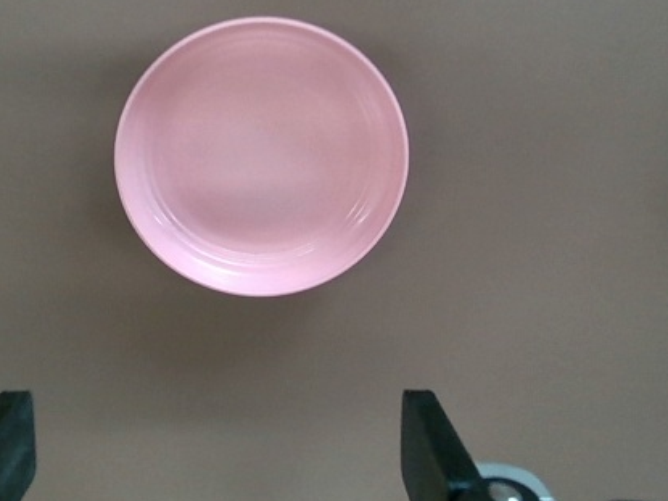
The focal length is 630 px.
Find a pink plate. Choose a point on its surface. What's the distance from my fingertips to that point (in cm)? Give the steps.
Where the fingertips would meet: pixel (220, 404), depth ≈ 16.4 cm
Pink plate: pixel (263, 137), depth ≈ 43.9 cm
Ahead = object depth - fingertip depth = 43.9 - 16.4 = 27.5 cm
Right of the fingertips ≈ 1.3 cm
Down from the fingertips ≈ -8.3 cm
Distance = √(ahead² + right² + down²) = √(27.5² + 1.3² + (-8.3)²) = 28.8 cm
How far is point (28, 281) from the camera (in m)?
0.47
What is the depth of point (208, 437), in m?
0.52
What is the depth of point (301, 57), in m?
0.41
